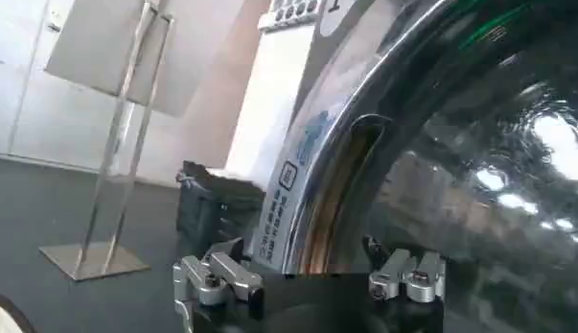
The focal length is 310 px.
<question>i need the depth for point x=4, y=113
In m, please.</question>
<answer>2.26</answer>
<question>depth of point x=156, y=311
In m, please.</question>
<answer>1.01</answer>
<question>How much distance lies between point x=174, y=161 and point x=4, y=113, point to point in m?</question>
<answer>1.27</answer>
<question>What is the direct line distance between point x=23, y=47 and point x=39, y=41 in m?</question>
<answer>0.11</answer>
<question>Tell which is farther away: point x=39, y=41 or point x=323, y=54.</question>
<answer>point x=39, y=41</answer>
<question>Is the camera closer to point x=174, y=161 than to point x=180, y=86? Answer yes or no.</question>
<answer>no</answer>
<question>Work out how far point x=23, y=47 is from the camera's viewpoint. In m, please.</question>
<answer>2.26</answer>
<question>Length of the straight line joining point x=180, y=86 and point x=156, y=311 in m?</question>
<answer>0.93</answer>
